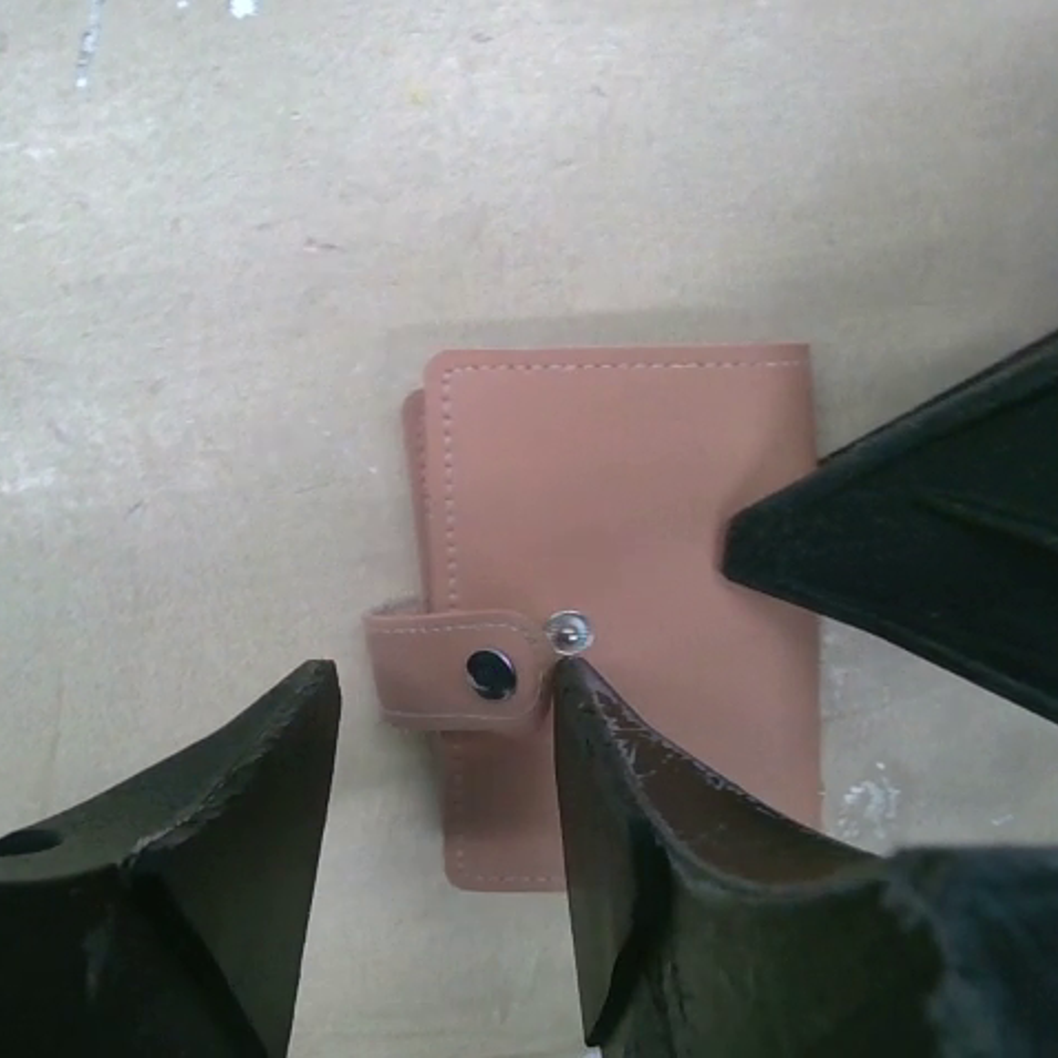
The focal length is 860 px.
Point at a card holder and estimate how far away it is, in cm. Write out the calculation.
Location: (581, 476)
Edge pixels: (366, 622), (810, 615)
Span in pixels = √((810 − 366)² + (622 − 615)²) = 444 px
Real span ≈ 8.5 cm
Depth = focal length × real span ÷ span in pixels = 860 × 8.5 ÷ 444 = 16.5 cm
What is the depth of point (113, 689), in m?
0.174
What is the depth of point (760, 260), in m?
0.171
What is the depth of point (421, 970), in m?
0.187
